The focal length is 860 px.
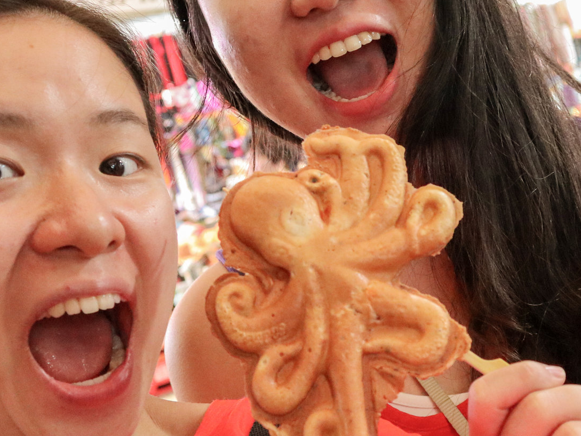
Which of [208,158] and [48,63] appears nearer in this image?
[48,63]

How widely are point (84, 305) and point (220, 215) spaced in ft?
0.64

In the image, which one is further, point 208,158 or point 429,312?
point 208,158

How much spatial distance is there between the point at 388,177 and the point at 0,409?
549 millimetres

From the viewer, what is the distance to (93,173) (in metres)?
1.11

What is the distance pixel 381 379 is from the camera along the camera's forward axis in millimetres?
999

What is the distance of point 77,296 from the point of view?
1.07m

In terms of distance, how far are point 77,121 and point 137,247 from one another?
0.18 m

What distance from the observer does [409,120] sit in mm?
1475

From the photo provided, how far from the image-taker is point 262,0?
1.40 m

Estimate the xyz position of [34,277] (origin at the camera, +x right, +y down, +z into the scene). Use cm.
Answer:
(-30, 7, 106)

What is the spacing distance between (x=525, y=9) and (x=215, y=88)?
0.69m

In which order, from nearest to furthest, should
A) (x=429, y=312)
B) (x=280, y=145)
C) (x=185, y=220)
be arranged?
(x=429, y=312), (x=280, y=145), (x=185, y=220)

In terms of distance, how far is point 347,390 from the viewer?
97 cm

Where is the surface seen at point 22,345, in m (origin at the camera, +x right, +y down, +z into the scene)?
(-0.32, 0.15, 1.08)

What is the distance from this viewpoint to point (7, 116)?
107 centimetres

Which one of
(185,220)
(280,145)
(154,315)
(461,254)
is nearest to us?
(154,315)

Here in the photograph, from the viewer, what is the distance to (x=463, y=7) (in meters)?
1.44

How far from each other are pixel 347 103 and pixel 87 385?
2.06 ft

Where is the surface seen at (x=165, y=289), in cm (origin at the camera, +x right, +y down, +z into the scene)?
(-17, 9, 119)

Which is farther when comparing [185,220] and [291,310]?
[185,220]

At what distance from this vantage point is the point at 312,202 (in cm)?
103

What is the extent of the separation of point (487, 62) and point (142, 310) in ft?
2.32
